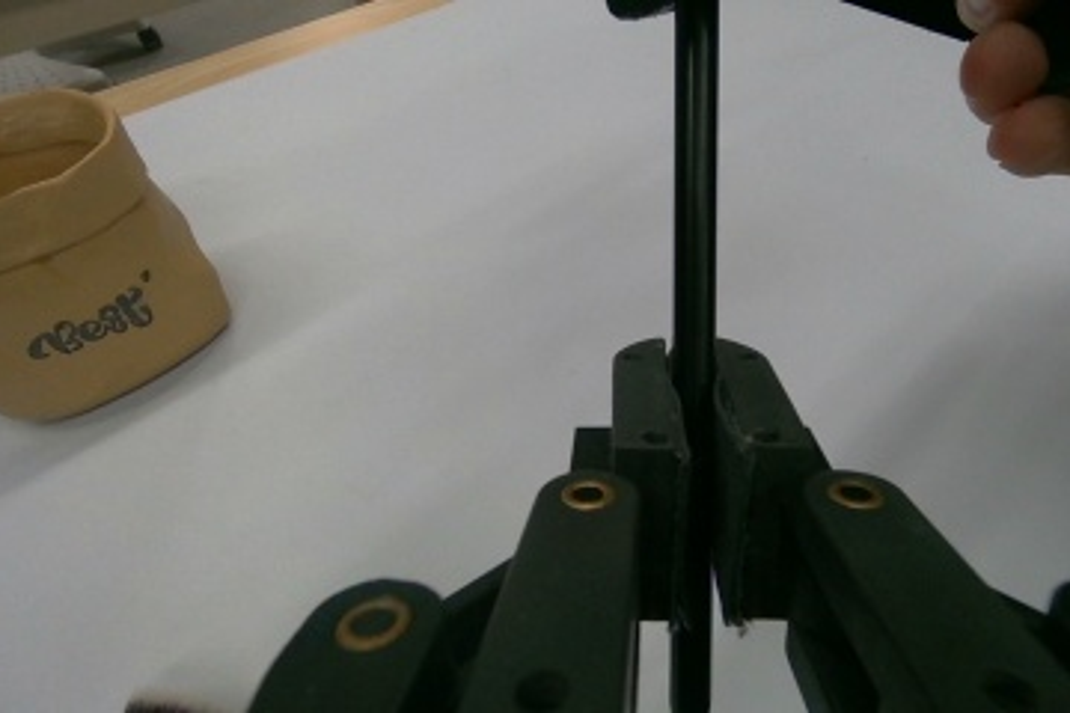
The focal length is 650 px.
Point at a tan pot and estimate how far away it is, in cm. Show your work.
Location: (108, 304)
Opposite edges: (108, 108), (108, 399)
Size in the image = 399 - 108 = 291 px
Physical size: about 9.3 cm
Depth = focal length * physical size / size in the image = 650 * 9.3 / 291 = 20.8 cm
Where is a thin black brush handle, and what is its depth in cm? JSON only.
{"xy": [694, 393], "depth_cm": 9.4}
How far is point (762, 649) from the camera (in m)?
0.165
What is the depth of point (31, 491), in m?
0.200
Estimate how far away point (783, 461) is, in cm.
7.8
